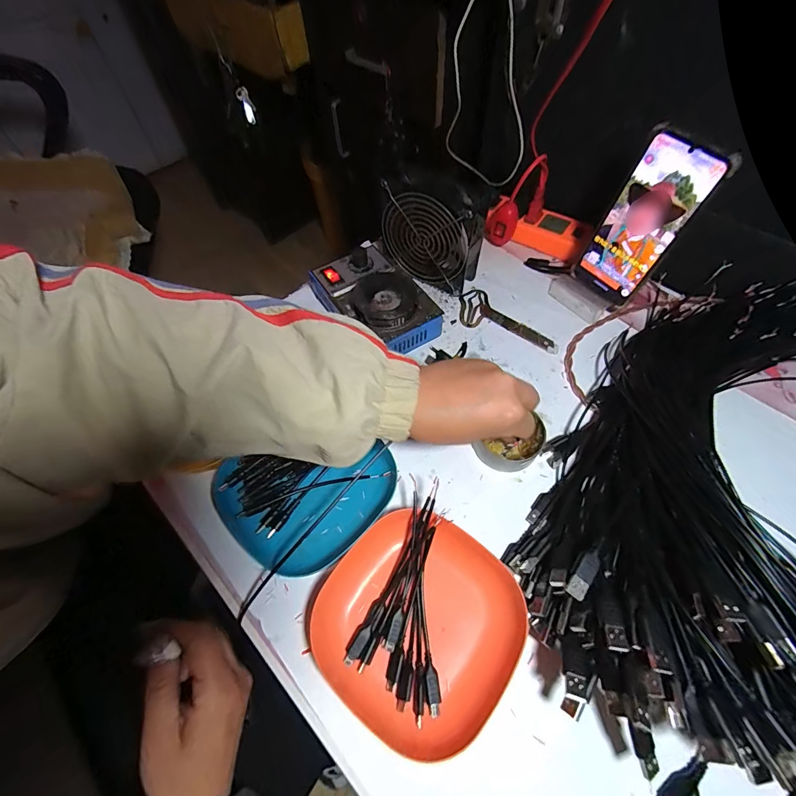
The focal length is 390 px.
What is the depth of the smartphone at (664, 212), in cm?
40.4
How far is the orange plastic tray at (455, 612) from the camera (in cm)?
29.1
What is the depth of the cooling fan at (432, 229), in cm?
46.2
